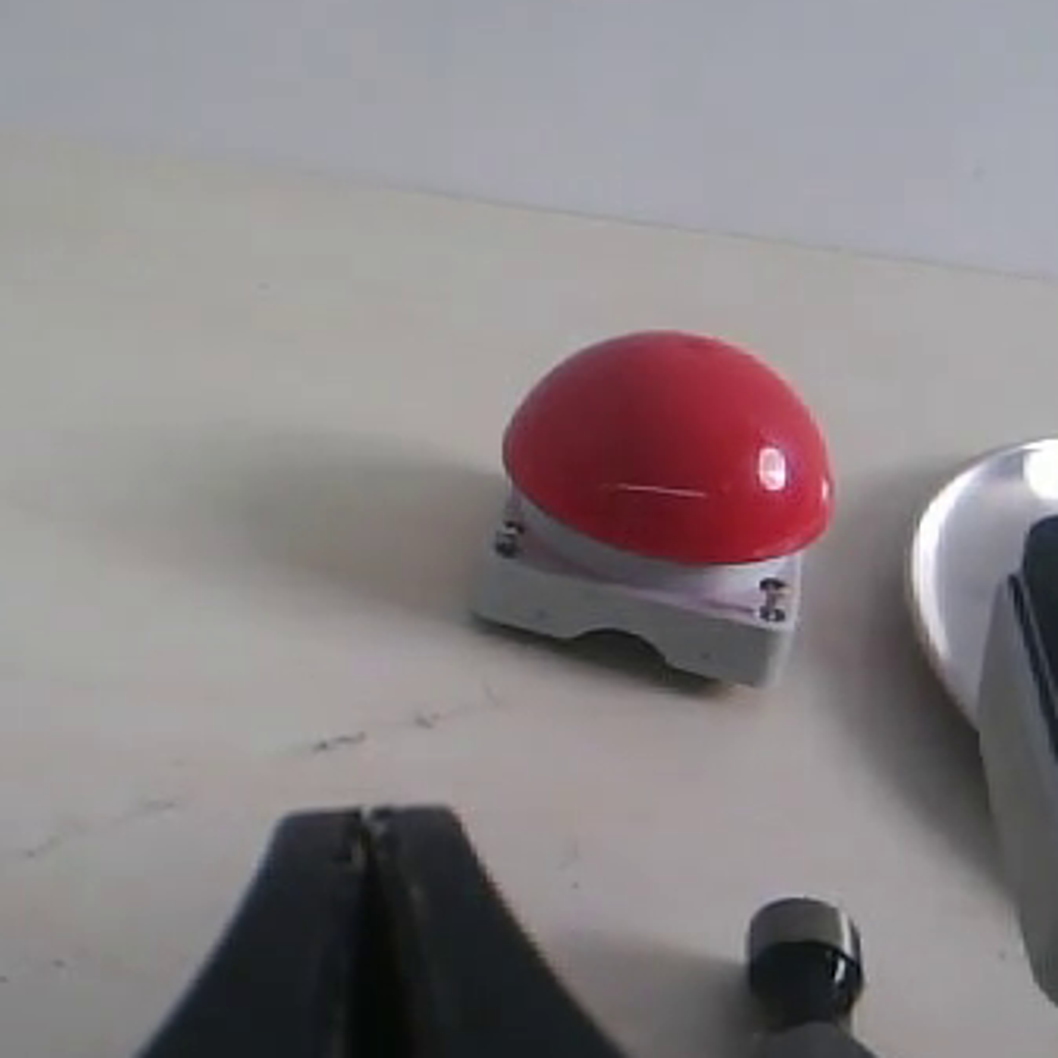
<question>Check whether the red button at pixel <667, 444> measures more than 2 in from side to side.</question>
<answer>yes</answer>
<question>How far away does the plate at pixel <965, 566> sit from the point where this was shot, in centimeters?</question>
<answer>48.0 cm</answer>
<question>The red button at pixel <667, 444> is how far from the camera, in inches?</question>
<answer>16.1 in</answer>
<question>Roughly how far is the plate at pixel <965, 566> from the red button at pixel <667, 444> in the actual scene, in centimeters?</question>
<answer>13.2 cm</answer>
